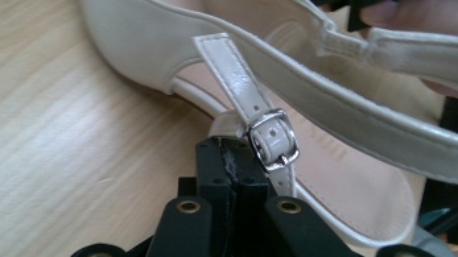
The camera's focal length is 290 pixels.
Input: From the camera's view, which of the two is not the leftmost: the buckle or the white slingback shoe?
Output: The buckle.
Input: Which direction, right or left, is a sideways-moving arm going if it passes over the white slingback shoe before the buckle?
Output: Right.
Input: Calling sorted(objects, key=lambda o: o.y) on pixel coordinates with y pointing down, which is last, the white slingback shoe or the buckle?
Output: The buckle.
